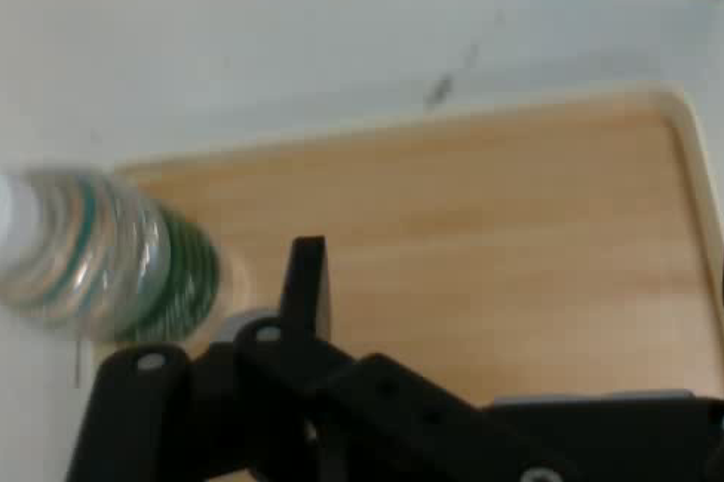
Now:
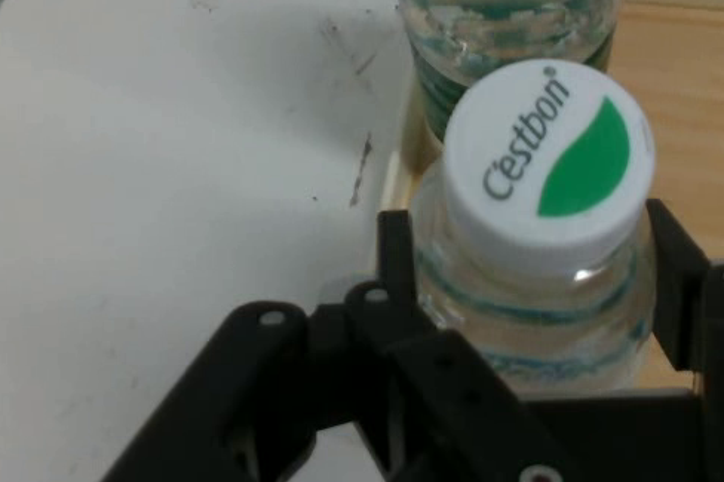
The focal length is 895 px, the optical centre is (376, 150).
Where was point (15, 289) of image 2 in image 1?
out of view
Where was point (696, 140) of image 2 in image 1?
hidden
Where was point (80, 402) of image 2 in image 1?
out of view
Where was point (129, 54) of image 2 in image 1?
out of view
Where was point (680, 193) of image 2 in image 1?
hidden
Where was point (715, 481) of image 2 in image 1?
on the gripper
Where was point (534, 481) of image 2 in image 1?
on the gripper
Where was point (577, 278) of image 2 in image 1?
out of view
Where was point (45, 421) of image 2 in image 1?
out of view
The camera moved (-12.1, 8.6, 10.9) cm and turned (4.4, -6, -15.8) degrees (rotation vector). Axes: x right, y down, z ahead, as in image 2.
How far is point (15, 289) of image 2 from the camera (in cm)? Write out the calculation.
Match in image 1: out of view, so can't triangulate
Depth ≈ 34.0 cm
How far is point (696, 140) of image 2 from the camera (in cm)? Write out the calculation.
Match in image 1: hidden, so can't triangulate
Depth ≈ 32.2 cm
